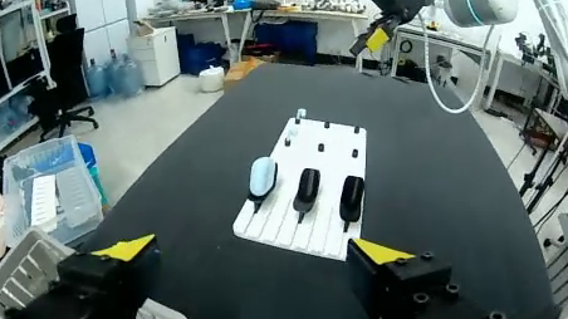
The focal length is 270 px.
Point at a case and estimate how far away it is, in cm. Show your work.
Pixel: (263, 176)
Endpoints: (260, 204), (265, 155)
Size in pixels = √((265 − 260)² + (204 − 155)²) = 49 px
Real size ≈ 6.3 cm
Distance = focal length × real size / size in pixels = 270 × 6.3 / 49 = 34.7 cm
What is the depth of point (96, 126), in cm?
212.3
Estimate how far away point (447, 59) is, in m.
2.452
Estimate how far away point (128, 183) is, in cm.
154.4
